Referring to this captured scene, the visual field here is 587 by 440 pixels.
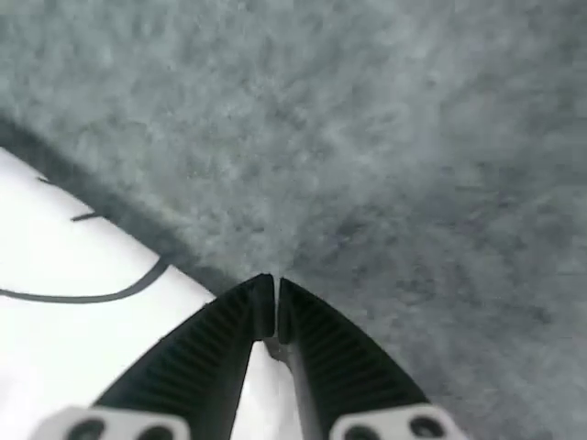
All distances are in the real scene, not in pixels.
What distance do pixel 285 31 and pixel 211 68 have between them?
0.076 feet

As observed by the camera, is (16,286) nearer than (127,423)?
No

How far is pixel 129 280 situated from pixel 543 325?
0.489 feet

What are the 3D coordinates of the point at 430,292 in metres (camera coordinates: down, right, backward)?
(0.026, 0.046, -0.147)

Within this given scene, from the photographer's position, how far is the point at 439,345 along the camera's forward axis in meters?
0.15

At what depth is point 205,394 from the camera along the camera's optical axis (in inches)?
3.34

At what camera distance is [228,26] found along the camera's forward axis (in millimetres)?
114

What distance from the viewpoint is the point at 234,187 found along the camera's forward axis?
0.424 ft

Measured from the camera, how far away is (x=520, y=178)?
13.6 cm

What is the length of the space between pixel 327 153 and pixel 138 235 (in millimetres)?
66

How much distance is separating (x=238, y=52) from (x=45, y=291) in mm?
95

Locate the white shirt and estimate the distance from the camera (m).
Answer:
(74, 348), 0.135 m

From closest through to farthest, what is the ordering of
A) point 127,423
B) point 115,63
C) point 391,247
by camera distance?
point 127,423, point 115,63, point 391,247

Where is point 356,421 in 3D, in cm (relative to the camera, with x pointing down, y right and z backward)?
(3.6, 1.0, -7.5)

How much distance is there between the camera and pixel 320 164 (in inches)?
5.09

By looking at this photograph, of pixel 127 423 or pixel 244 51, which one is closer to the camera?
pixel 127 423

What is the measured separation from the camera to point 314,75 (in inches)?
4.75

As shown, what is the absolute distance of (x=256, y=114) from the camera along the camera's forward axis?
0.12m
